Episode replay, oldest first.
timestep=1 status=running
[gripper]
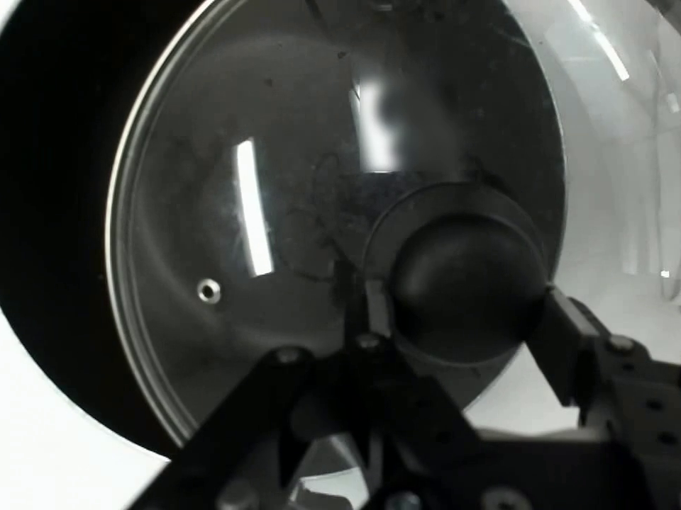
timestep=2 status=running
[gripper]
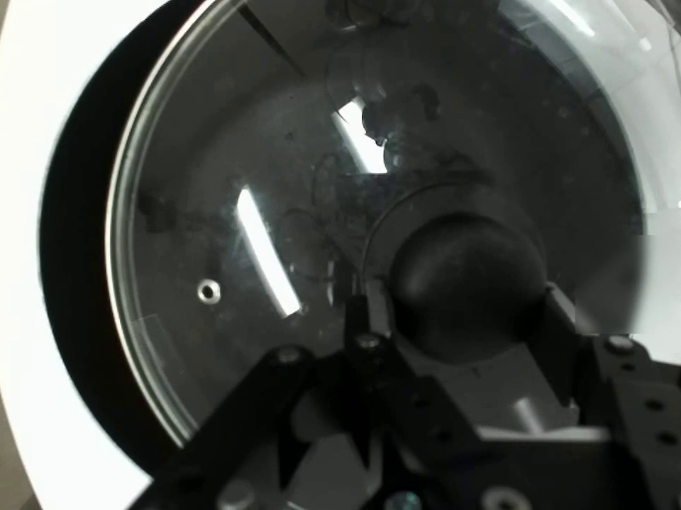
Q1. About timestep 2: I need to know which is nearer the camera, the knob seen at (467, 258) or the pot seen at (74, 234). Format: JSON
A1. {"value": "knob"}

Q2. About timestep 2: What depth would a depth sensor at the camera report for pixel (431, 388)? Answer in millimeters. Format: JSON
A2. {"value_mm": 100}

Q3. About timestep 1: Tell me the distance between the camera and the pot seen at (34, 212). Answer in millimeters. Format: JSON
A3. {"value_mm": 245}

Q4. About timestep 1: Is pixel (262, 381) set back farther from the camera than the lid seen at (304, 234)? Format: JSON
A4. {"value": false}

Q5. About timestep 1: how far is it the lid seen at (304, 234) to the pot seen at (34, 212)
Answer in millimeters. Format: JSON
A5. {"value_mm": 127}

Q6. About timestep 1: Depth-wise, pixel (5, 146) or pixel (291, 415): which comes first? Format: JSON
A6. {"value": "pixel (291, 415)"}

